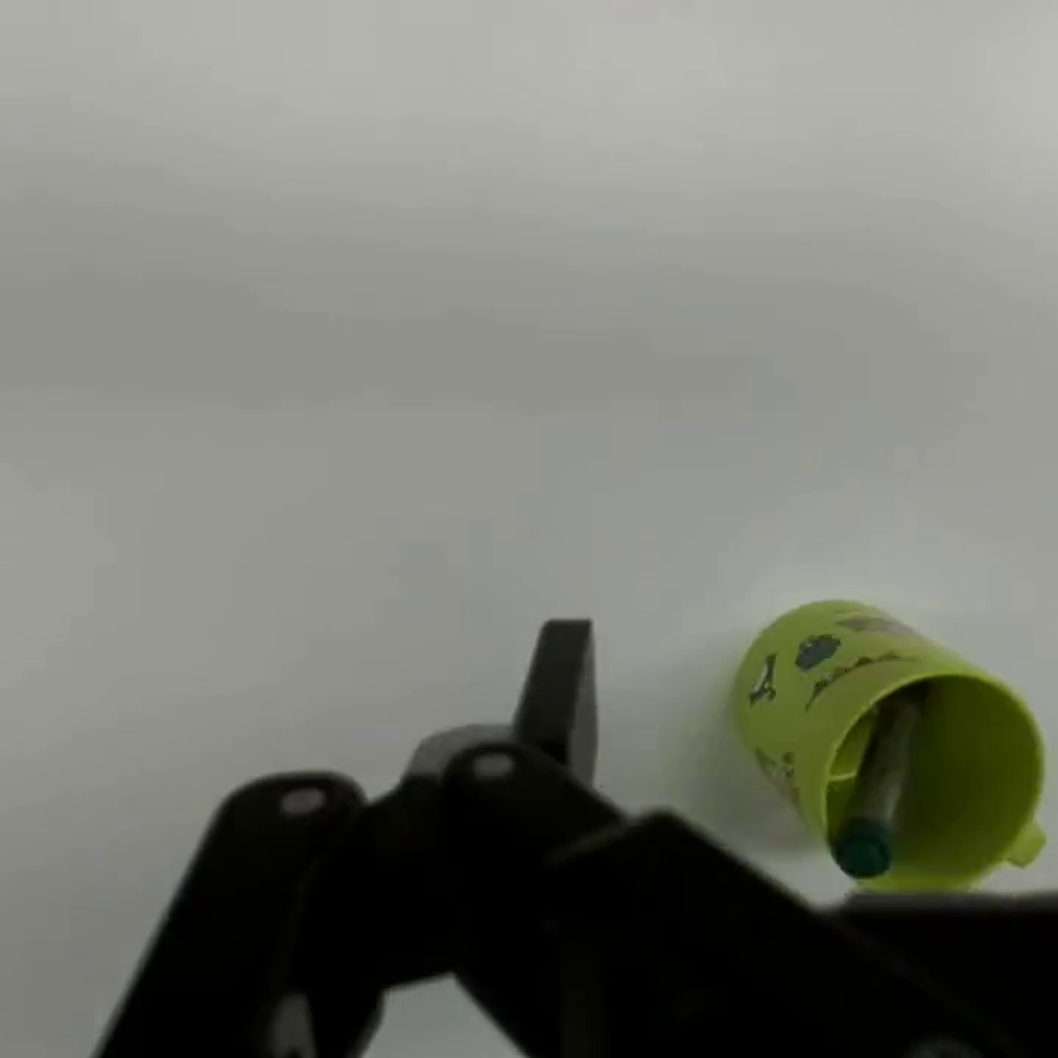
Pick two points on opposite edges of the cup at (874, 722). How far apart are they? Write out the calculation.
Actual size ~ 12.3 cm
Opposite edges: (776, 622), (1010, 863)
Apparent size = sqrt((1010 - 776)**2 + (863 - 622)**2) = 336 px
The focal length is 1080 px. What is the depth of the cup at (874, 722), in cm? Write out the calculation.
Distance = focal length * actual size / apparent size = 1080 * 12.3 / 336 = 39.5 cm
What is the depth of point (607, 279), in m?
0.392
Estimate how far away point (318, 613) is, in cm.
38.8
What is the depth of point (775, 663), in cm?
40.8
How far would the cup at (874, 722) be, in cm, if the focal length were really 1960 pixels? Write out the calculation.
Distance = focal length * actual size / apparent size = 1960 * 12.3 / 336 = 71.8 cm
